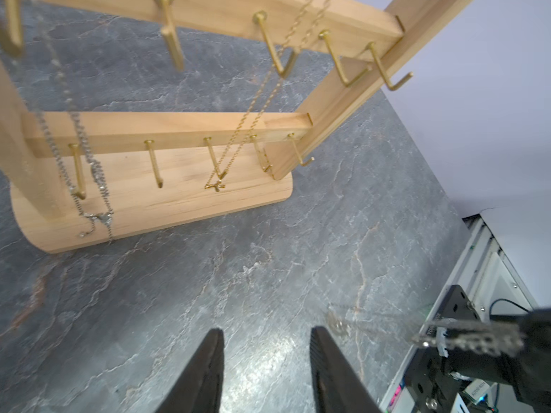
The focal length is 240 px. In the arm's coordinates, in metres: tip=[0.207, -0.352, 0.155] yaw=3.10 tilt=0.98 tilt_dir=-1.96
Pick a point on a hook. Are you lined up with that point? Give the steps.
Hook: at (261, 16)
Spot straight below the gripper: (191, 331)
Gap right in the image ≈ -0.019 m, ignoring height (the point only appears right of the landing spot because of the viewpoint)
Gap up in the image ≈ 0.122 m
Image right, in the arm's axes = (cos(yaw), sin(yaw)) = (cos(3.10), sin(3.10)) = (-0.999, 0.042)
Image up, in the arm's axes = (-sin(yaw), cos(yaw)) = (-0.042, -0.999)
Move = gap right × image right + gap up × image up = -0.019 × (-0.999, 0.042) + 0.122 × (-0.042, -0.999) = (0.014, -0.123) m
Target = tip + move = (0.207, -0.352) + (0.014, -0.123) = (0.221, -0.475) m
Length of the move = √(0.014² + (-0.123)²) = 0.124 m
Lined up (within 0.02 m)? 0.124 ≥ 0.02, so no
